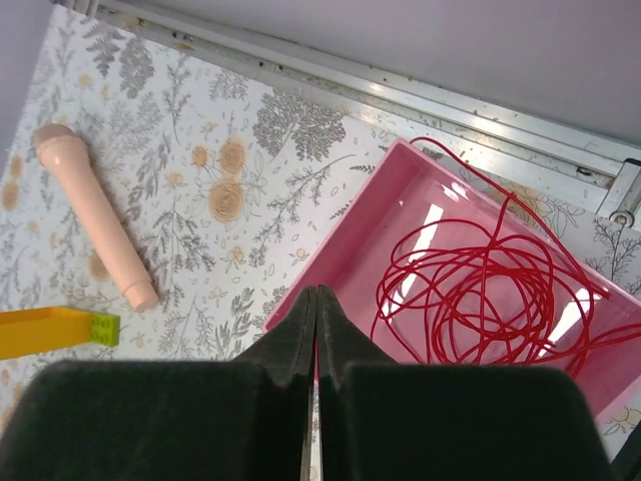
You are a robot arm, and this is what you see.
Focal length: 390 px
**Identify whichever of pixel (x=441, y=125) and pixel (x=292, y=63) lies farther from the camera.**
pixel (x=292, y=63)

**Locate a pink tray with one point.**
(x=341, y=264)

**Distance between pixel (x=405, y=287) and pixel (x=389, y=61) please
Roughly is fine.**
177 millimeters

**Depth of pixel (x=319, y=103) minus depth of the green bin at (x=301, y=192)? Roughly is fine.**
The camera can't see the green bin from here.

